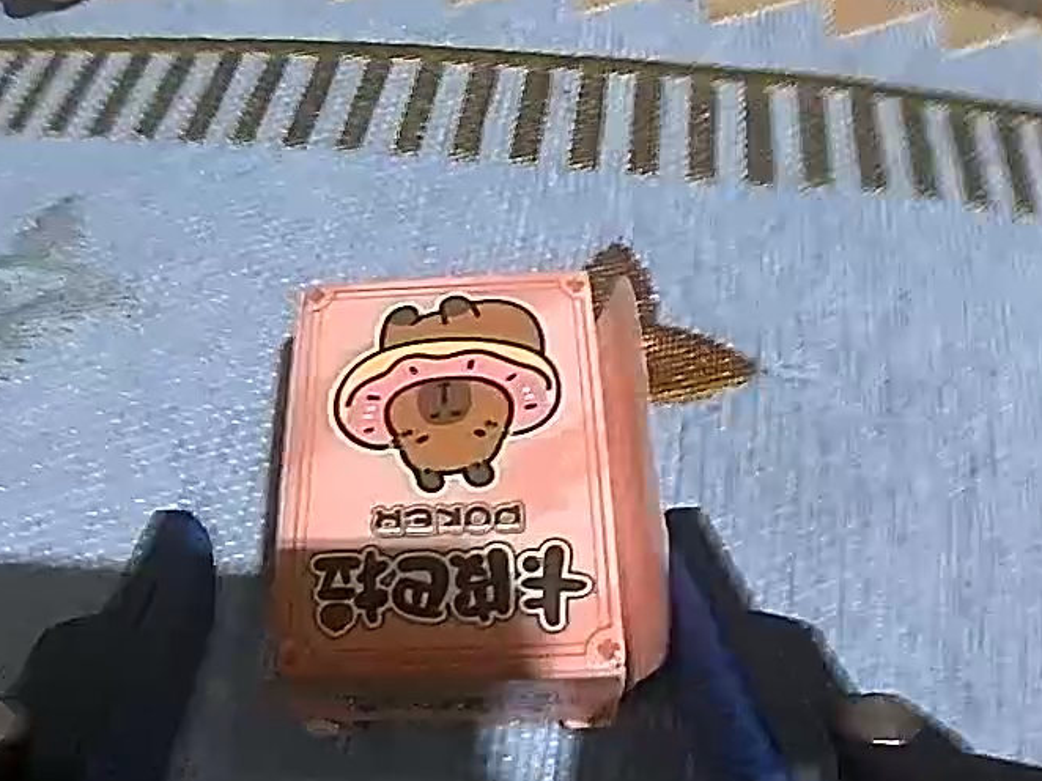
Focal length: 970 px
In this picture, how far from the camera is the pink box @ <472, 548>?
0.109 metres
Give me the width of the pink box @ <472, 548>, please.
0.046 metres
